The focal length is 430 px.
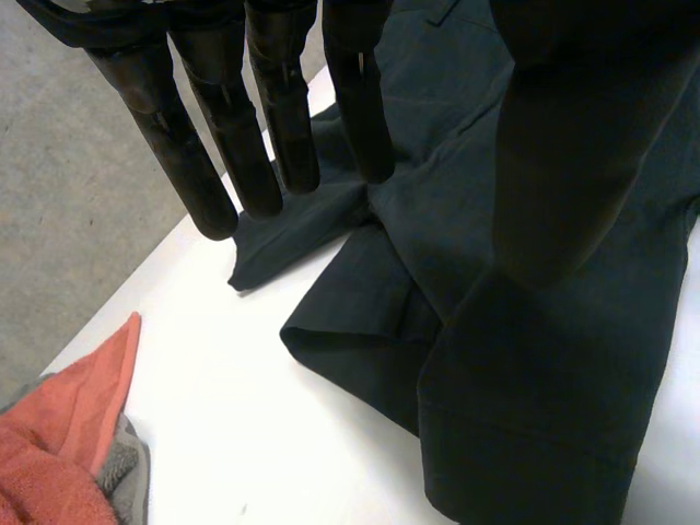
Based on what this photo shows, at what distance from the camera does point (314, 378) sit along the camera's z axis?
27.1 centimetres

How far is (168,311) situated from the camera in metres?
0.496

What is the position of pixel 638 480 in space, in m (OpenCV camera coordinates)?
(0.097, 0.073, 0.144)

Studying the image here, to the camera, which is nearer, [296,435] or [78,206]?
[296,435]

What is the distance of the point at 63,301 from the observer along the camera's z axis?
0.682 m

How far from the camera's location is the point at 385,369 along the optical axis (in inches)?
9.23

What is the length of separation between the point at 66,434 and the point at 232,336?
0.708 feet

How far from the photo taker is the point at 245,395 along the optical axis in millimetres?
303

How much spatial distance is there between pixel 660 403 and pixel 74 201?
759 mm

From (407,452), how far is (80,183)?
679 mm

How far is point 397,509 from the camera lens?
18.6 centimetres

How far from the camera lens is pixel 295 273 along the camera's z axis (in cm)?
37.0

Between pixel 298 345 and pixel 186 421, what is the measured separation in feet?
0.410

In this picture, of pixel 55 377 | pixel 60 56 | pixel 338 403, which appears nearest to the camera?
pixel 338 403

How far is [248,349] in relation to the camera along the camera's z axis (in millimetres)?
339

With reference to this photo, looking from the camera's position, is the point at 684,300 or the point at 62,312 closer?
the point at 684,300

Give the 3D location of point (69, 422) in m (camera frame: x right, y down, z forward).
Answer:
(-0.288, 0.160, 0.434)
